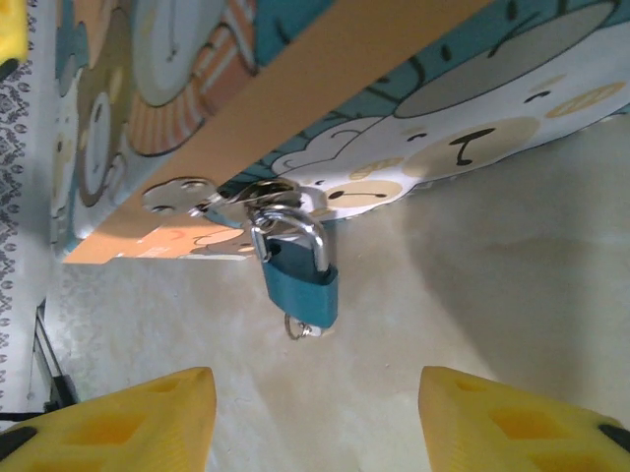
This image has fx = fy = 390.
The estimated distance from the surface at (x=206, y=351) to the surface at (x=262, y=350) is five centimetres.
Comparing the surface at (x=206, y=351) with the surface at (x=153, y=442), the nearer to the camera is the surface at (x=153, y=442).
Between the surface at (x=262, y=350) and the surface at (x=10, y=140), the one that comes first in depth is the surface at (x=262, y=350).
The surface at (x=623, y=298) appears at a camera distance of eight centimetres.
